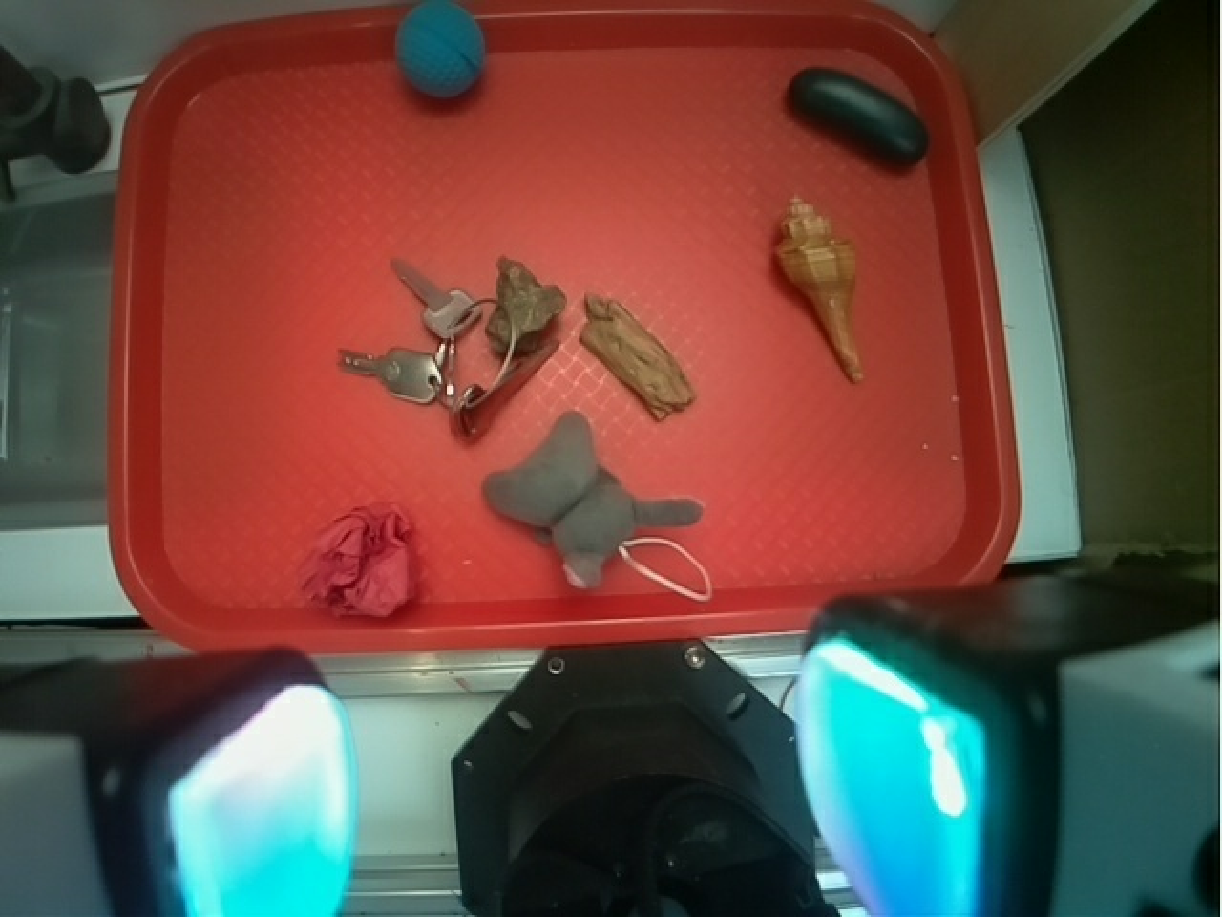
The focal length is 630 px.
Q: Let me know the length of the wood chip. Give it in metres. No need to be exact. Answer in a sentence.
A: My estimate is 0.06 m.
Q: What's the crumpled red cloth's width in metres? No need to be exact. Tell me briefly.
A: About 0.04 m, judging by the image.
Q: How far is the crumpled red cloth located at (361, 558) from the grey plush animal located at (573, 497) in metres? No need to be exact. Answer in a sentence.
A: I get 0.09 m.
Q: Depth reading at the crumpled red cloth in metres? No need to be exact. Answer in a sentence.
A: The camera is 0.26 m from the crumpled red cloth.
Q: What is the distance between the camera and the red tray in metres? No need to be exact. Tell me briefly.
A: Maybe 0.29 m.
